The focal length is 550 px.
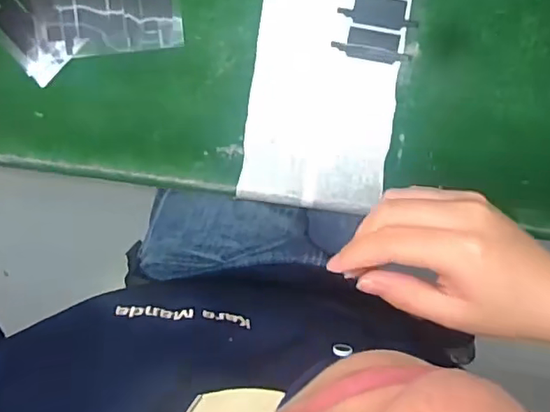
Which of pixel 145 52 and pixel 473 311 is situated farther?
pixel 145 52

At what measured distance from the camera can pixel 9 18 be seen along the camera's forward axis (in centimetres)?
36.2

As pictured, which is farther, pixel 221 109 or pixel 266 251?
pixel 266 251

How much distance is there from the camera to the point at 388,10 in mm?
350

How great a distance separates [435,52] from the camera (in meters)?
0.349

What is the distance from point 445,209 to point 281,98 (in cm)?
13.2

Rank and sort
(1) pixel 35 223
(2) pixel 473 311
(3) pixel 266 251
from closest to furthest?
(2) pixel 473 311 → (3) pixel 266 251 → (1) pixel 35 223

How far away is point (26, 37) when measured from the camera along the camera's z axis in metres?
0.361

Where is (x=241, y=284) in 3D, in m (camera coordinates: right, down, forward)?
(-0.022, 0.052, 0.361)

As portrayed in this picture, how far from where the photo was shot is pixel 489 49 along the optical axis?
0.347m

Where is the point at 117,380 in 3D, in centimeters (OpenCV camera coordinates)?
(-7.0, 7.7, 24.3)

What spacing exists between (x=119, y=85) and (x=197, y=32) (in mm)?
61

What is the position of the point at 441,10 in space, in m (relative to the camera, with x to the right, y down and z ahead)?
(0.104, -0.122, 0.347)

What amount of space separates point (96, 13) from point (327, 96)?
15.8 centimetres

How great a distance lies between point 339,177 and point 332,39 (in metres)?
0.087

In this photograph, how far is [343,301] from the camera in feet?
1.214

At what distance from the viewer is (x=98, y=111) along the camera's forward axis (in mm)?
359

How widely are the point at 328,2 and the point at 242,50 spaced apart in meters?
0.062

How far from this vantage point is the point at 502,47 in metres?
0.347

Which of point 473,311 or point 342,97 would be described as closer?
point 473,311

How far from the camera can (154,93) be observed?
0.356 meters

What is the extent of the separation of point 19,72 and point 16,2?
0.044m

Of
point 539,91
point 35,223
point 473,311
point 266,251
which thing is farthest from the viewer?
point 35,223
